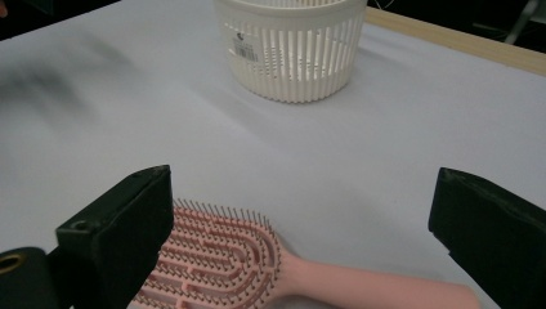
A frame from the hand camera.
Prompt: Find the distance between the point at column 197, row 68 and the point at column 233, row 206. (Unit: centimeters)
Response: 21.3 centimeters

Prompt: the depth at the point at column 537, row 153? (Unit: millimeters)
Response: 233 millimeters

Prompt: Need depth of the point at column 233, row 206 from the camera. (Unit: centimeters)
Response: 22.3 centimeters

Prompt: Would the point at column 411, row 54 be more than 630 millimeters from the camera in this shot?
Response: No

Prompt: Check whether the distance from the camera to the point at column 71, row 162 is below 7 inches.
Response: No

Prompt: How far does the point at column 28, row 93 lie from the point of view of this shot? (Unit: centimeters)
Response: 35.6 centimeters

